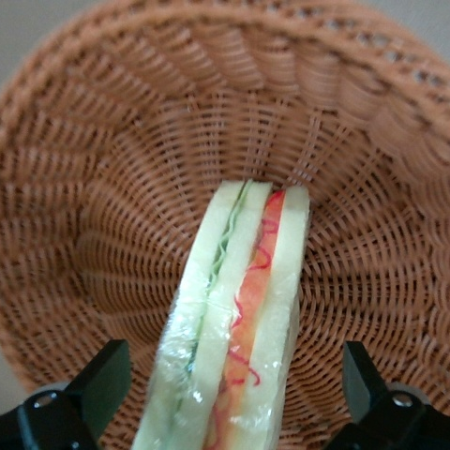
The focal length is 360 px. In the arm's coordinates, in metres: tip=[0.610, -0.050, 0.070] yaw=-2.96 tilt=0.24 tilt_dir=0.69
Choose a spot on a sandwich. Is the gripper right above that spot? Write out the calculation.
Sandwich: at (235, 328)
Going straight down, the gripper lands at: (239, 346)
Gap right in the image ≈ 0.003 m
Gap up in the image ≈ 0.017 m
Image right, in the arm's axes = (cos(yaw), sin(yaw)) = (cos(-2.96), sin(-2.96)) = (-0.984, -0.181)
Image up, in the arm's axes = (-sin(yaw), cos(yaw)) = (0.181, -0.984)
Move = gap right × image right + gap up × image up = 0.003 × (-0.984, -0.181) + 0.017 × (0.181, -0.984) = (0.000, -0.017) m
Goal = tip + move = (0.610, -0.050) + (0.000, -0.017) = (0.610, -0.067) m
Length of the move = √(0.000² + (-0.017)²) = 0.017 m
Lined up (within 0.02 m)? 0.017 < 0.02, so yes
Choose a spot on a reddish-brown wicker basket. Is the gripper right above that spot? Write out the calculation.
Reddish-brown wicker basket: at (414, 234)
Going straight down, the gripper lands at: (239, 346)
Gap right in the image ≈ 0.081 m
Gap up in the image ≈ 0.040 m
Image right, in the arm's axes = (cos(yaw), sin(yaw)) = (cos(-2.96), sin(-2.96)) = (-0.984, -0.181)
Image up, in the arm's axes = (-sin(yaw), cos(yaw)) = (0.181, -0.984)
Move = gap right × image right + gap up × image up = 0.081 × (-0.984, -0.181) + 0.040 × (0.181, -0.984) = (-0.072, -0.054) m
Goal = tip + move = (0.610, -0.050) + (-0.072, -0.054) = (0.538, -0.104) m
Length of the move = √((-0.072)² + (-0.054)²) = 0.090 m
Lined up (within 0.02 m)? 0.090 ≥ 0.02, so no
